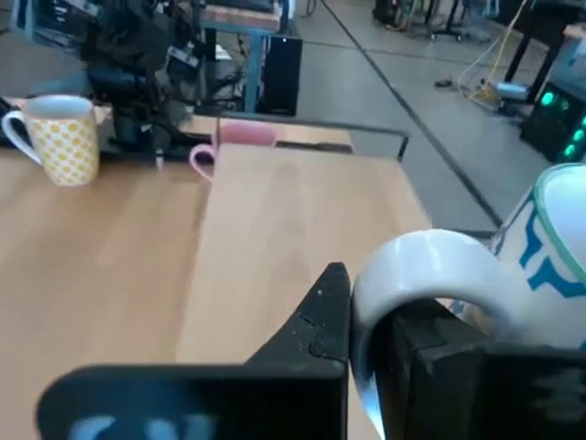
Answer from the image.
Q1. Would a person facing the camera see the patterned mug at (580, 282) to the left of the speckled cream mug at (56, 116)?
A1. yes

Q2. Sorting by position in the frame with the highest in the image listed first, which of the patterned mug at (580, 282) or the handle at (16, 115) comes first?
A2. the handle

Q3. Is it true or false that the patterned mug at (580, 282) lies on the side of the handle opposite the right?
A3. false

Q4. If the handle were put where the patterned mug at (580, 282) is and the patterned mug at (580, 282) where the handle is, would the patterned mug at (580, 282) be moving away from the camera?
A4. yes

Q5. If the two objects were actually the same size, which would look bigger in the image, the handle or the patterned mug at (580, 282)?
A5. the patterned mug

